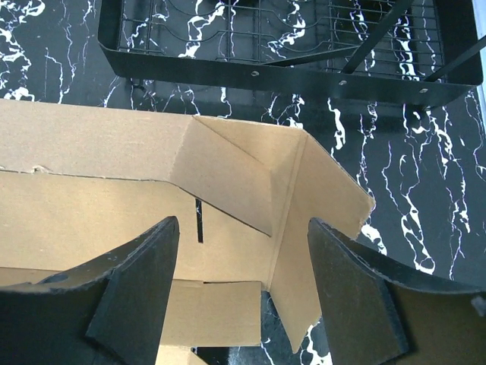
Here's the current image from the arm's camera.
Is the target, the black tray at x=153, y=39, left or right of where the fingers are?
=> Left
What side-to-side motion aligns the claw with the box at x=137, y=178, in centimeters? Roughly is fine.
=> Left 5 centimeters
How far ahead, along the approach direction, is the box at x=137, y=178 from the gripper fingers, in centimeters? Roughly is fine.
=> Approximately 1 centimeter
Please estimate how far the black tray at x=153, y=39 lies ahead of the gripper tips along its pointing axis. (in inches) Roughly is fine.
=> Approximately 11 inches
